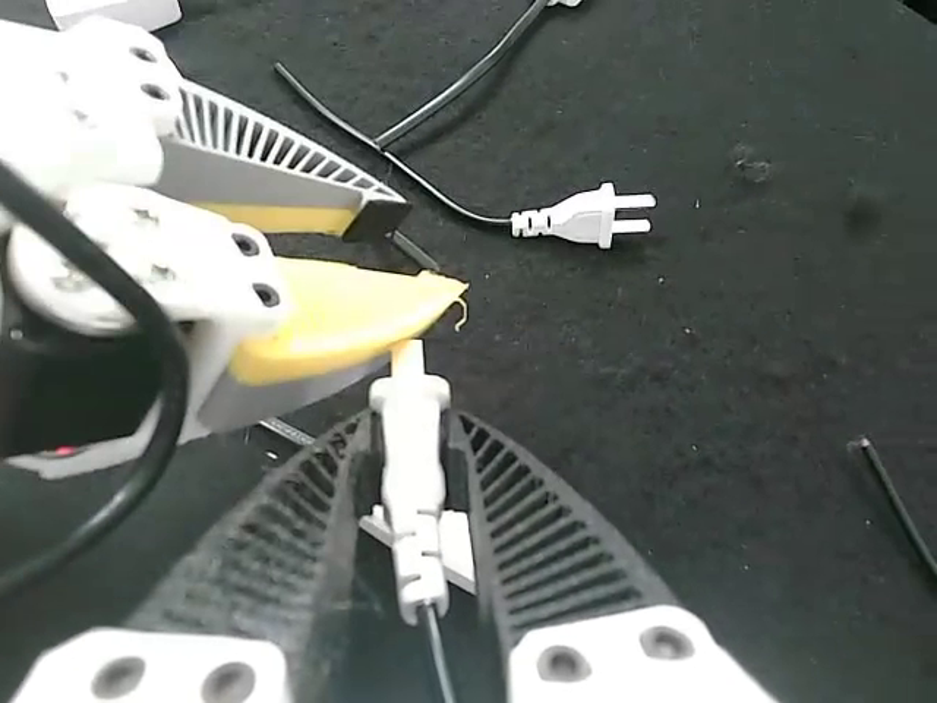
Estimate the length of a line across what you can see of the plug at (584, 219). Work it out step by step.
Actual size ≈ 2.0 cm
Opposite edges: (577, 194), (592, 242)
Size in pixels = √((592 - 577)² + (242 - 194)²) = 50 px
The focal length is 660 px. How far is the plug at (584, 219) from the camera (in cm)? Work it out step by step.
Distance from the camera = focal length · actual size / size in pixels = 660 · 2.0 / 50 = 26.4 cm
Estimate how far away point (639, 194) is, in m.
0.272
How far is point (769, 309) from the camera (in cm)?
25.2
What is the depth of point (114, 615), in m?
0.182
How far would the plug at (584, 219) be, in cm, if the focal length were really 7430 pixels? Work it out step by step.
Distance from the camera = focal length · actual size / size in pixels = 7430 · 2.0 / 50 = 297.2 cm
